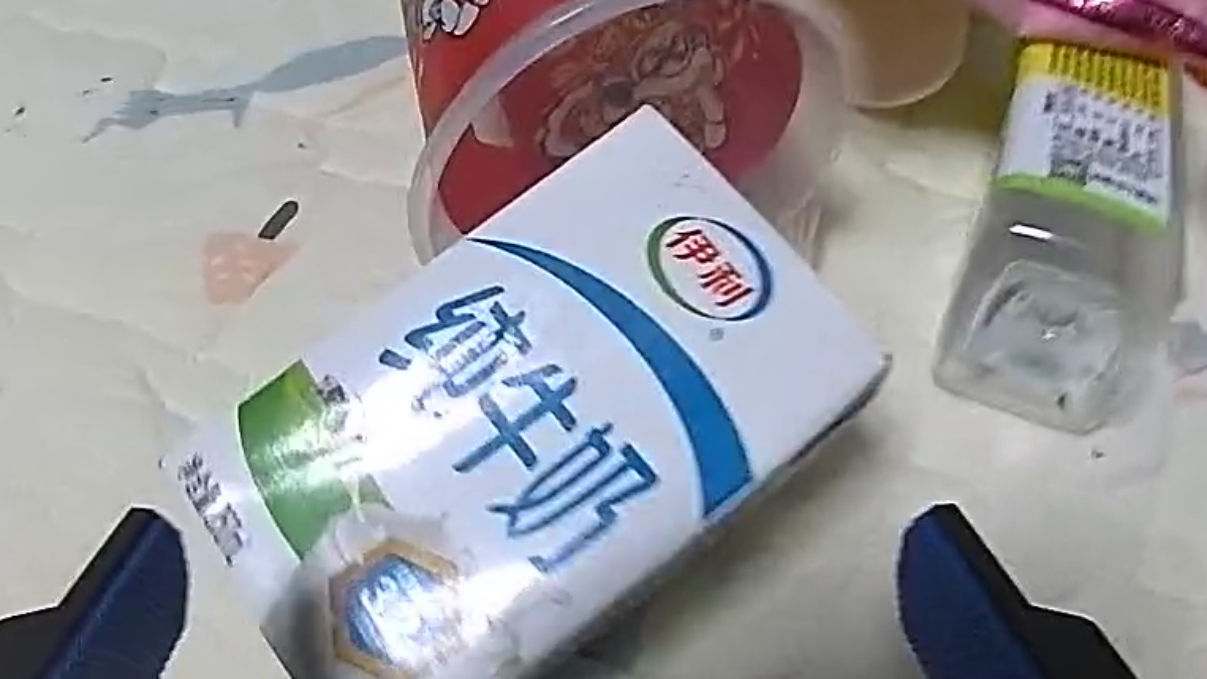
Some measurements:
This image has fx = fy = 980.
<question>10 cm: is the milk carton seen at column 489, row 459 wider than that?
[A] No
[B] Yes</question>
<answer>A</answer>
